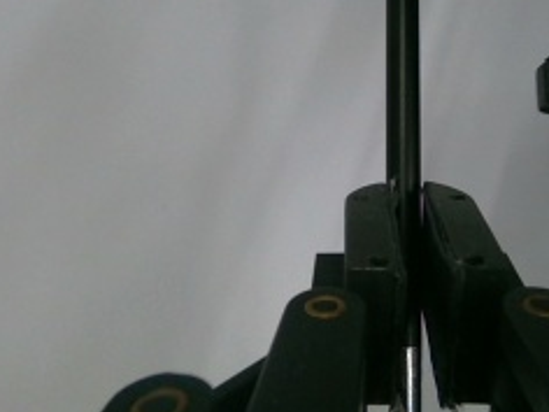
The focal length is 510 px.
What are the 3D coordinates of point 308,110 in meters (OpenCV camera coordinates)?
(0.014, -0.038, 0.201)

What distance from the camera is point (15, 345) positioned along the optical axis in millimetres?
189

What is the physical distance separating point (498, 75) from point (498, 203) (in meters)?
0.055

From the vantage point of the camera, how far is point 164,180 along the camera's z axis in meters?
0.199

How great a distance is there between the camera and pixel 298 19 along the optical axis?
0.689 feet

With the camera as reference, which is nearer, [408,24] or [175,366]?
[408,24]

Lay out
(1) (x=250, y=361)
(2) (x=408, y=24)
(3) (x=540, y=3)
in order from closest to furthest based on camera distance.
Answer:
(2) (x=408, y=24) < (1) (x=250, y=361) < (3) (x=540, y=3)

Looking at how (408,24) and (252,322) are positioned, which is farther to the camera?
(252,322)

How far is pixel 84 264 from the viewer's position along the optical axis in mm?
194

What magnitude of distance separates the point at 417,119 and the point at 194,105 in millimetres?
126

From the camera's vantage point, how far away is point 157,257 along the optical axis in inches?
7.58

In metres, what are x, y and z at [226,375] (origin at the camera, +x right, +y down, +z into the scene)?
(-0.016, 0.059, 0.182)

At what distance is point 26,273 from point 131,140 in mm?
59

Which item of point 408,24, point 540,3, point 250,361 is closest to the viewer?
point 408,24

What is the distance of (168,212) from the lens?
19.6 centimetres

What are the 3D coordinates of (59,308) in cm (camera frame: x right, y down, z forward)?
(-7.4, 3.6, 19.1)

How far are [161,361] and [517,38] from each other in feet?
0.627

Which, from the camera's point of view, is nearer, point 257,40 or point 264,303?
point 264,303

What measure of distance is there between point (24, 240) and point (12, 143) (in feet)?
0.125

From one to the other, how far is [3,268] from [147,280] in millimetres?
50

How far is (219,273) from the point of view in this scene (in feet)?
0.623

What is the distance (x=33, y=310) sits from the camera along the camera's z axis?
19.1 centimetres

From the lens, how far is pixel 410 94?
95 millimetres
